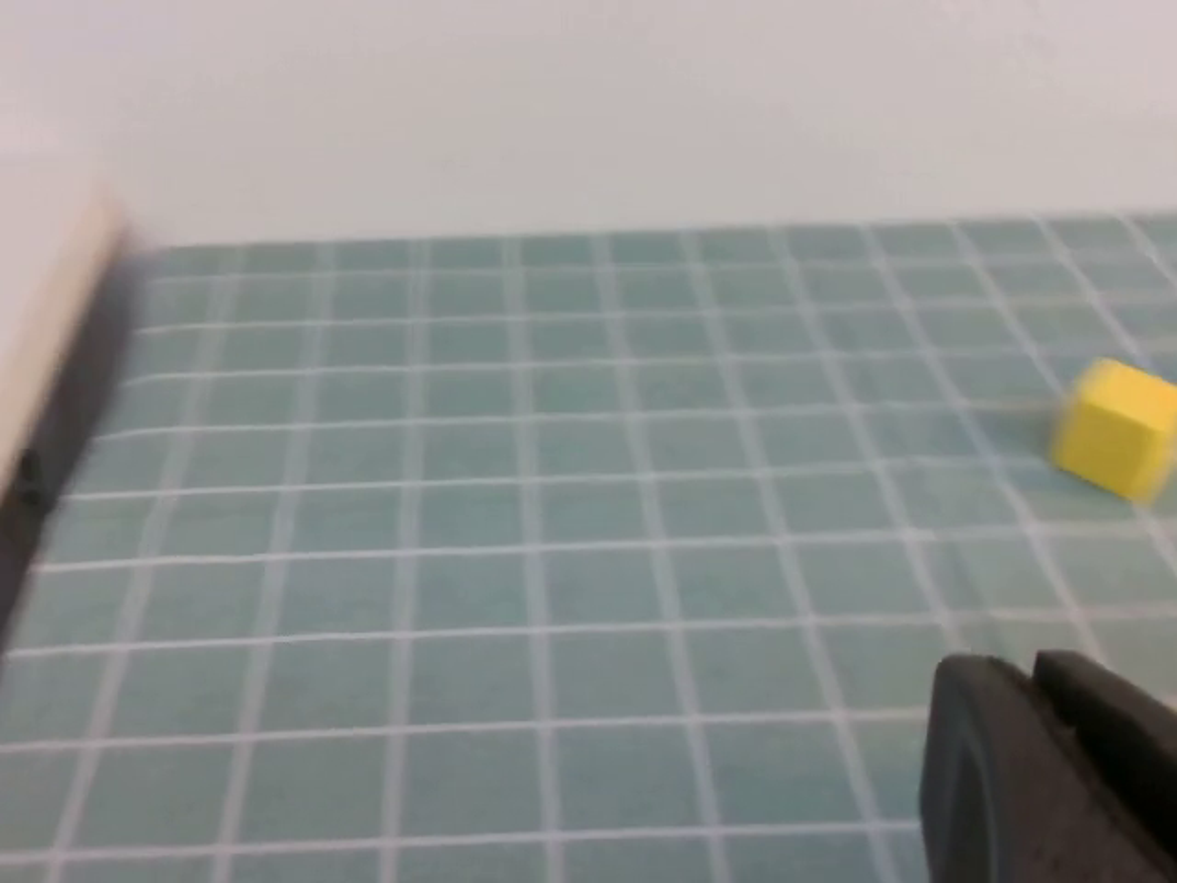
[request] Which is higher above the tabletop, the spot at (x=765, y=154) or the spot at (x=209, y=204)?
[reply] The spot at (x=765, y=154)
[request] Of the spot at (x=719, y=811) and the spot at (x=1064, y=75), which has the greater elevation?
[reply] The spot at (x=1064, y=75)
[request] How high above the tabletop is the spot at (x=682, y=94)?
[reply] 7.4 centimetres
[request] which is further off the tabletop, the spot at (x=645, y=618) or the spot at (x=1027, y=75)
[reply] The spot at (x=1027, y=75)
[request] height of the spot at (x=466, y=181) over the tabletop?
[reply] 3.0 centimetres
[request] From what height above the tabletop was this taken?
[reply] 29.7 centimetres
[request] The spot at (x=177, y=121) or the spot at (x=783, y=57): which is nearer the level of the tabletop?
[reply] The spot at (x=177, y=121)
